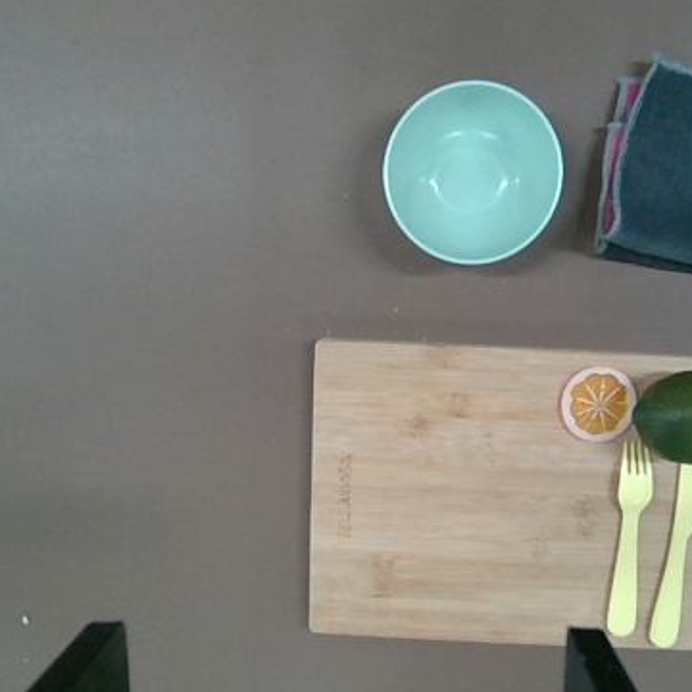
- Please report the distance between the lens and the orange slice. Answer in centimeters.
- 55.6 cm
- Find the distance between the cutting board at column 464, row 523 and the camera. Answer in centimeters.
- 57.9 cm
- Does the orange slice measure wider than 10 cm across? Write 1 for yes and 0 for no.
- 0
